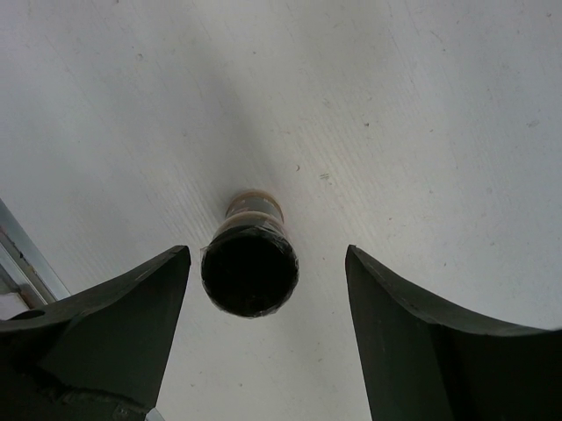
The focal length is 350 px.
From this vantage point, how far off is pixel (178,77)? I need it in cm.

Approximately 22.2cm.

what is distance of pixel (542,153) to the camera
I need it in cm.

Approximately 24.3cm.

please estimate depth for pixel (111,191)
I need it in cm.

Approximately 23.5cm.

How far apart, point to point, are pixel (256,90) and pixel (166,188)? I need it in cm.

Approximately 9.0cm.

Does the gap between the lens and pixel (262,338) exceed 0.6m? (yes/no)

No.

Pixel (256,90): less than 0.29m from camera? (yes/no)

Yes.

